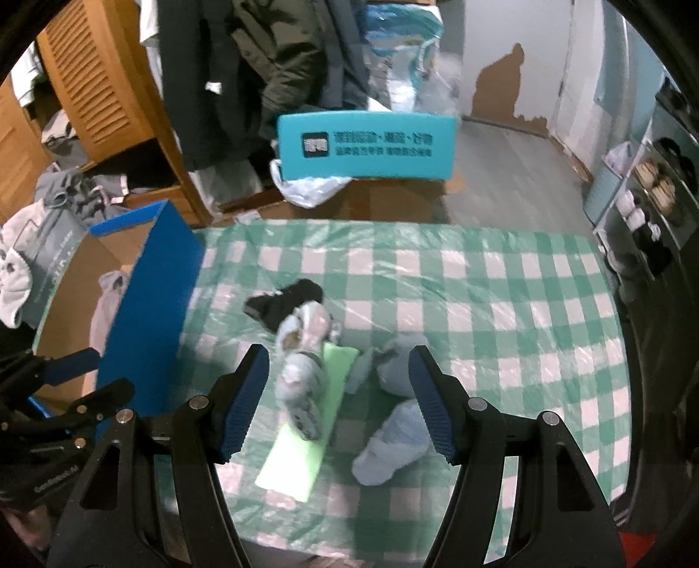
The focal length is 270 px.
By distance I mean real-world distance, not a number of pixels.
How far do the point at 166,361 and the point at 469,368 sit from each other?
346 millimetres

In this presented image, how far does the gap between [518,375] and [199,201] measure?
38.83 inches

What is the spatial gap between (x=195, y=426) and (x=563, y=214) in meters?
1.298

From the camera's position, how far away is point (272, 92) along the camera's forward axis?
0.394 m

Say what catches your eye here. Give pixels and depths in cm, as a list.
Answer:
- rolled socks (302, 375): 22.1 cm

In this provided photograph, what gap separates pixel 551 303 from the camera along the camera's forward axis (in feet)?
0.888

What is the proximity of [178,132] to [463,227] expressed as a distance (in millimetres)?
640

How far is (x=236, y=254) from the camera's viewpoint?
0.342m

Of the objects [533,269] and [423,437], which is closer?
[423,437]

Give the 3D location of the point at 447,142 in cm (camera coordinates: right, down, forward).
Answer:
(20.7, -26.6, 43.4)

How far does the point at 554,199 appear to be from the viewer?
2.849 feet

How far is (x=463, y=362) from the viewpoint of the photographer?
0.263 metres

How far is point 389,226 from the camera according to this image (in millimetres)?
338

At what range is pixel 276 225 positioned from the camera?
359 millimetres

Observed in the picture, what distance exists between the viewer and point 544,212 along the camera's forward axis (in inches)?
32.85

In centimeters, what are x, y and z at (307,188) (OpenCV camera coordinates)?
(-6.0, -18.3, 50.3)

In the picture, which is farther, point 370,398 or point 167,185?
point 167,185

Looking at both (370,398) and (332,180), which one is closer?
(370,398)
